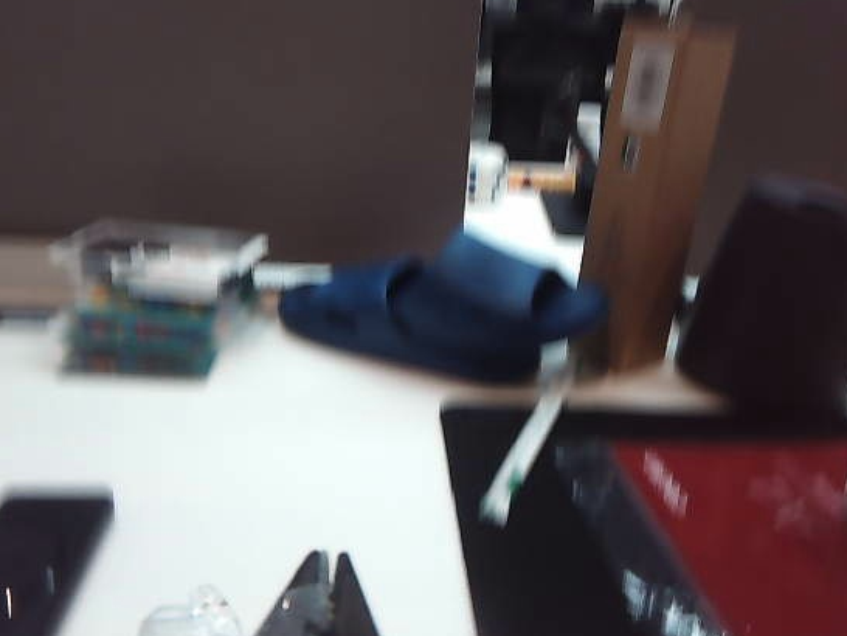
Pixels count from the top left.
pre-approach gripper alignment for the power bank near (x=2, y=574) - Left 8.0 inches; down 9.5 inches
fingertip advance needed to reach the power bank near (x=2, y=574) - 7.0 inches
